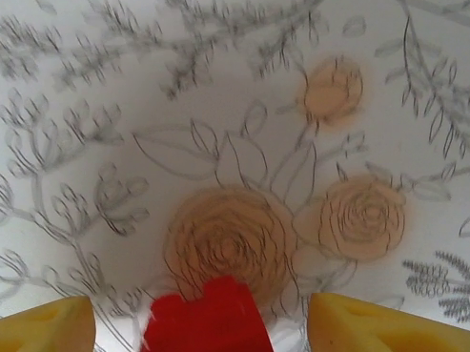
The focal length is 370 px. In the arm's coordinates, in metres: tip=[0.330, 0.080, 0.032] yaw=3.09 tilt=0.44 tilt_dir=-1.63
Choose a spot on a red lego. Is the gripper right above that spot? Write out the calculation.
Red lego: at (206, 349)
Where the gripper would land: (201, 310)
Gap right in the picture ≈ 0.000 m
Gap up in the picture ≈ -0.006 m
Picture right, in the arm's axes = (cos(yaw), sin(yaw)) = (cos(3.09), sin(3.09)) = (-0.999, 0.052)
Picture up, in the arm's axes = (-sin(yaw), cos(yaw)) = (-0.052, -0.999)
Move = gap right · picture right + gap up · picture up = 0.000 · (-0.999, 0.052) + (-0.006) · (-0.052, -0.999) = (0.000, 0.006) m
New position = tip + move = (0.330, 0.080) + (0.000, 0.006) = (0.330, 0.086) m
Distance to move = √(0.000² + 0.006²) = 0.006 m
Lined up (within 0.02 m)? 0.006 < 0.02, so yes
